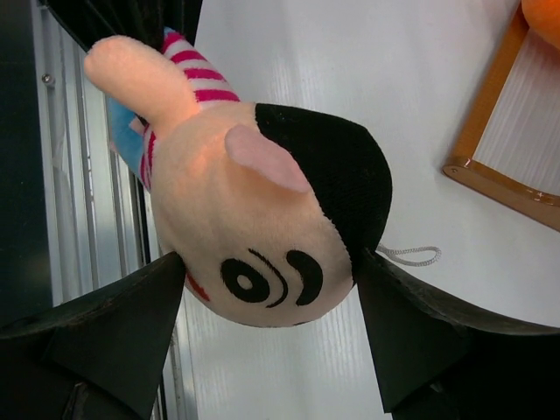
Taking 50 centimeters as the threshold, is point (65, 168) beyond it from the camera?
nope

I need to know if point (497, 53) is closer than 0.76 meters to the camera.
yep

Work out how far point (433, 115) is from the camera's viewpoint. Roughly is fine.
37 centimeters

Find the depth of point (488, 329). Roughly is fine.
6 centimeters

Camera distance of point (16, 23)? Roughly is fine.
37 centimeters

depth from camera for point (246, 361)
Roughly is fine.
34 centimeters

